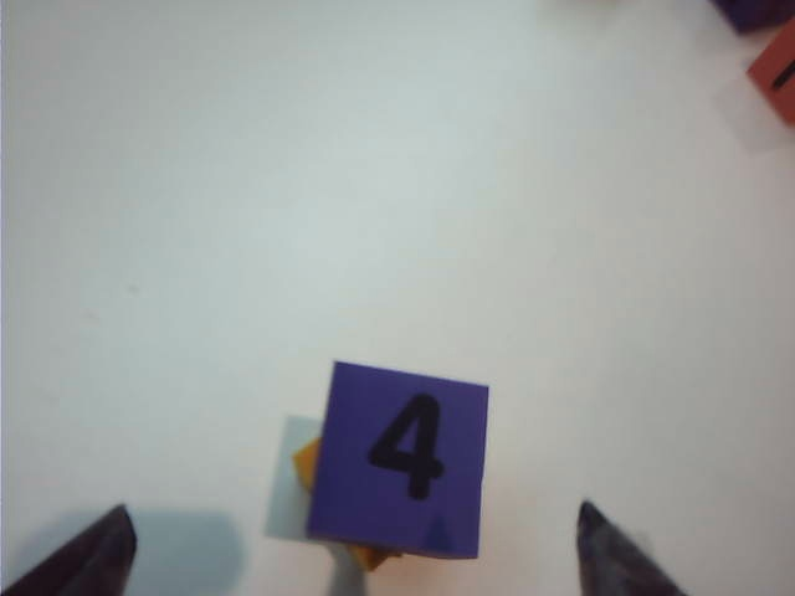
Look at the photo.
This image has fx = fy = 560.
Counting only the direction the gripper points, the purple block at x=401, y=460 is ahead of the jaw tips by 6.0 cm.
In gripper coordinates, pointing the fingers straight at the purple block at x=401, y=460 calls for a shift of 0.7 cm to the right and 4.5 cm down.
